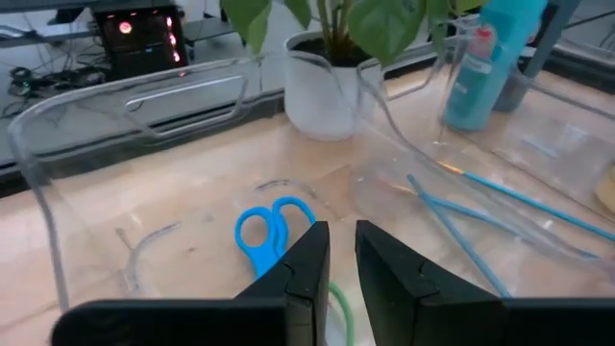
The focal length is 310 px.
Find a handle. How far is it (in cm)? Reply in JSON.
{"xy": [233, 113], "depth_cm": 33.7}
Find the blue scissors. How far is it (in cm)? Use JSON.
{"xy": [265, 254], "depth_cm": 20.3}
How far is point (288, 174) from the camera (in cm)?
28.0
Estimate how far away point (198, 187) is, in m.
0.259
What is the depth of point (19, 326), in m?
0.170
